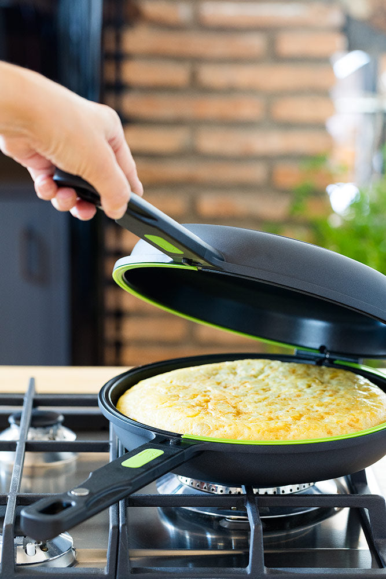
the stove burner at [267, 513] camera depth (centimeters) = 79.2
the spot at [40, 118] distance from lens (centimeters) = 63.2
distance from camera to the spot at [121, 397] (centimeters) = 86.9
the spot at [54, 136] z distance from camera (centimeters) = 64.0
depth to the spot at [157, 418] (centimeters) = 80.9
